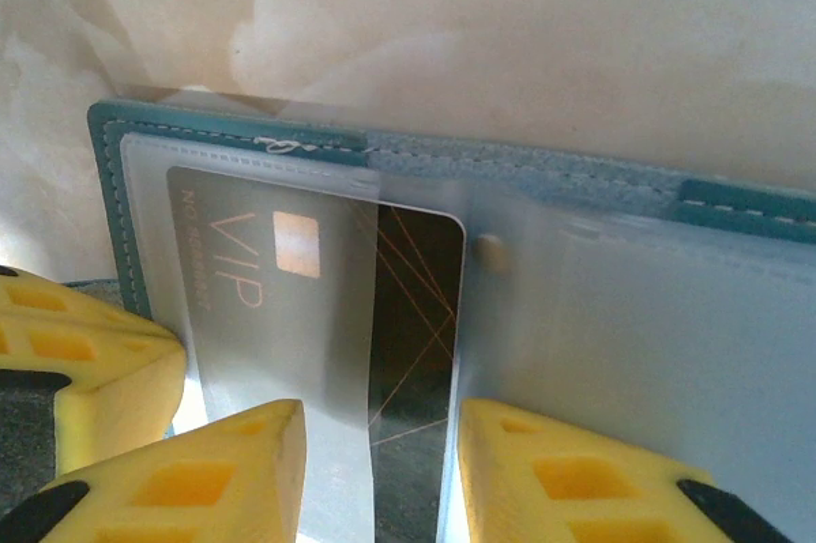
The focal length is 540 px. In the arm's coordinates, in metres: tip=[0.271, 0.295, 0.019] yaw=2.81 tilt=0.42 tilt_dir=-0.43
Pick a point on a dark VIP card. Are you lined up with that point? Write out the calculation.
Dark VIP card: at (414, 298)
Going straight down, the gripper lands at: (387, 418)
Gap right in the picture ~ 0.004 m
Gap up in the picture ~ 0.026 m
Picture right, in the arm's axes = (cos(yaw), sin(yaw)) = (cos(2.81), sin(2.81)) = (-0.946, 0.326)
Picture up, in the arm's axes = (-sin(yaw), cos(yaw)) = (-0.326, -0.946)
Move = gap right * picture right + gap up * picture up = 0.004 * (-0.946, 0.326) + 0.026 * (-0.326, -0.946) = (-0.012, -0.023) m
Target = tip + move = (0.271, 0.295) + (-0.012, -0.023) = (0.259, 0.272) m
Distance to move = sqrt((-0.012)**2 + (-0.023)**2) = 0.026 m
Lined up (within 0.02 m)? 0.026 >= 0.02, so no
